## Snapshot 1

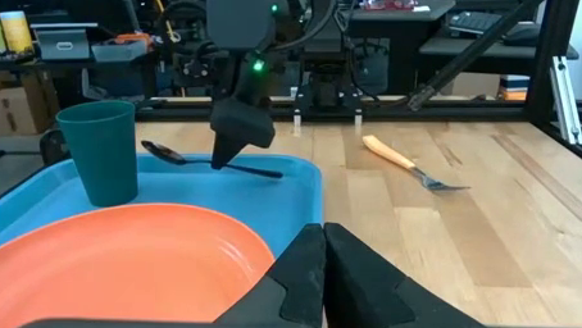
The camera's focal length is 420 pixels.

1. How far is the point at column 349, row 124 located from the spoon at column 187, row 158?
about 0.312 metres
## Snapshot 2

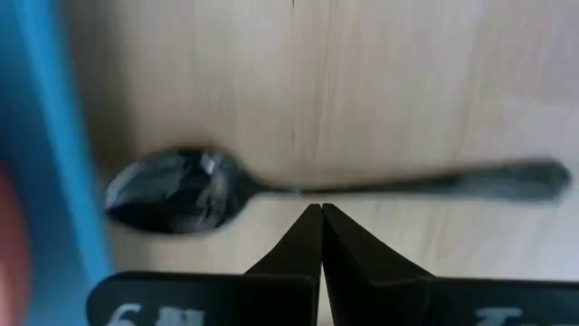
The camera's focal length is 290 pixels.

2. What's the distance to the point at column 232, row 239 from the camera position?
about 0.138 metres
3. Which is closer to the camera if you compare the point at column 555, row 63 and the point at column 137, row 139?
the point at column 555, row 63
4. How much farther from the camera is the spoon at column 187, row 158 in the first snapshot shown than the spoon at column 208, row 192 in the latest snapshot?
0.445 metres
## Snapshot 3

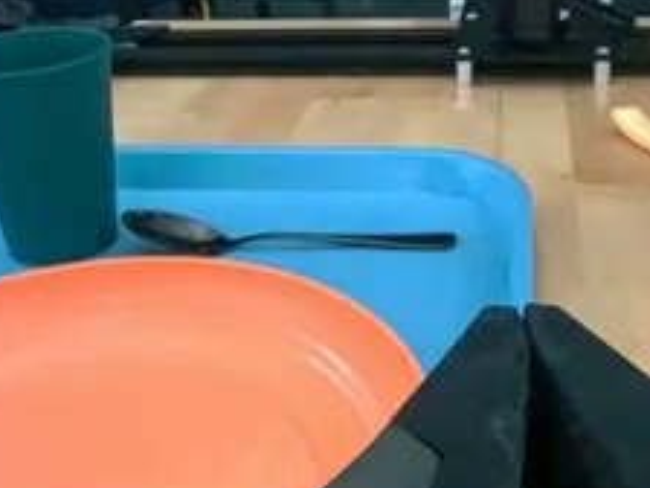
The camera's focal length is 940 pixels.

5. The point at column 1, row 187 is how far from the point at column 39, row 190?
about 0.019 metres
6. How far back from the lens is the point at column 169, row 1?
about 2.696 metres
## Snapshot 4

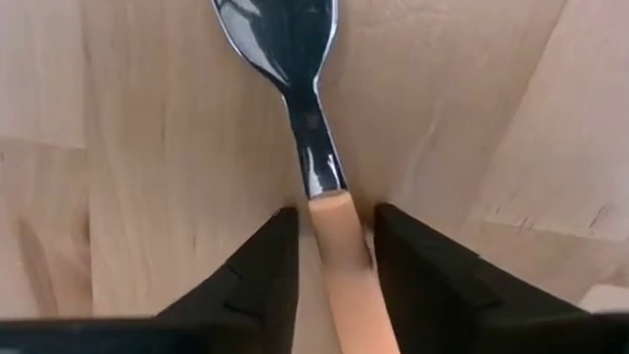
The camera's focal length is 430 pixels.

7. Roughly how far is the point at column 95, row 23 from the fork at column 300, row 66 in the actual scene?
about 0.042 metres
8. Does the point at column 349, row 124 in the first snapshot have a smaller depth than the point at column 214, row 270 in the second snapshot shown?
no
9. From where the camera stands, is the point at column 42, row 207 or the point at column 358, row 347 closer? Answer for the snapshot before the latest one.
the point at column 358, row 347
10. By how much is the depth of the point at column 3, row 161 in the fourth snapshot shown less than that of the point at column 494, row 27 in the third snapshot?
0.649 metres
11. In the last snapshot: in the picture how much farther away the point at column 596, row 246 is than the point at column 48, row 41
about 0.039 metres
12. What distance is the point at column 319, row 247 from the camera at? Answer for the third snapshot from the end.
about 0.071 metres
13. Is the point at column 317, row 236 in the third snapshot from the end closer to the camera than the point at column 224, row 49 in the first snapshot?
yes
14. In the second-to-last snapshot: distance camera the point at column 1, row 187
about 0.492 metres
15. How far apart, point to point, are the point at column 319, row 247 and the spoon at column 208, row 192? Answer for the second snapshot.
about 0.068 metres
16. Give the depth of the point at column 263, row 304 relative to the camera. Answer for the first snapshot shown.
about 0.063 metres
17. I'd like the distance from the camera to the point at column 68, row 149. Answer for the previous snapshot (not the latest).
about 0.487 metres
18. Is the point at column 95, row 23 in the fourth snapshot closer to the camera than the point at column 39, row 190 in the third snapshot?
yes
